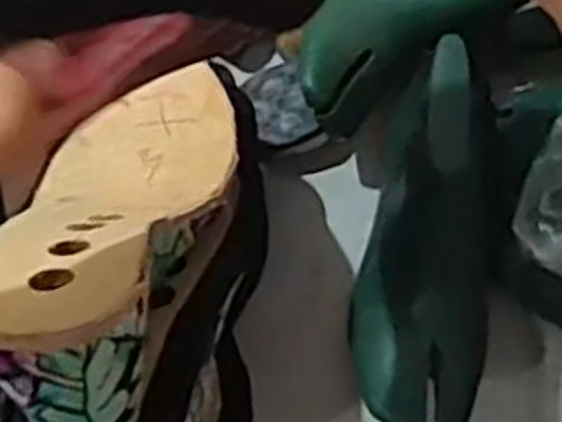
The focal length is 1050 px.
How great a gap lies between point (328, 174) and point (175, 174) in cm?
18.2

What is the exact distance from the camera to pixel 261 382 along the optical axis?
1.986 feet

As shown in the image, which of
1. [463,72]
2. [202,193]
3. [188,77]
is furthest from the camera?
[463,72]

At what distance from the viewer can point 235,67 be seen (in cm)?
67.5

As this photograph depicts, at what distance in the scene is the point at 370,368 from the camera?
576mm

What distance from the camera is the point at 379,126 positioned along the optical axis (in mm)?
651

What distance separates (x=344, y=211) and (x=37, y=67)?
414 millimetres

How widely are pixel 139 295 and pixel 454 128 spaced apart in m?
0.27

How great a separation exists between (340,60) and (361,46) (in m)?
0.02

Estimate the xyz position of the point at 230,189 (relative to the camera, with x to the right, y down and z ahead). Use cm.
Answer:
(-2.4, -1.0, 49.3)

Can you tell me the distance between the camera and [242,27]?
339 millimetres

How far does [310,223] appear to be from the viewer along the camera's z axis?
0.64 metres

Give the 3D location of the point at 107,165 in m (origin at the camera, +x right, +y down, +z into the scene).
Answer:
(-0.080, -0.021, 0.489)

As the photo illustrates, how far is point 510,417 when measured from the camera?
59.5 centimetres

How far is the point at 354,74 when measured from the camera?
60.2 cm

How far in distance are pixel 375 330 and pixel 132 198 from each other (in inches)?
6.90

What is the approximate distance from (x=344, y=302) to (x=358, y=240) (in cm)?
4.1

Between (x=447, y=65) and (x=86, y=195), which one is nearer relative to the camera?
(x=86, y=195)

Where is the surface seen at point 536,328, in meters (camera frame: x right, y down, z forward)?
(0.153, 0.070, 0.618)

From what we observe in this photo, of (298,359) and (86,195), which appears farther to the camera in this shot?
(298,359)

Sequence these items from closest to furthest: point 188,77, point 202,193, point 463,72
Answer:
point 202,193, point 188,77, point 463,72

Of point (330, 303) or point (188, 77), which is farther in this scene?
point (330, 303)

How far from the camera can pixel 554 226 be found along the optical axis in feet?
1.82
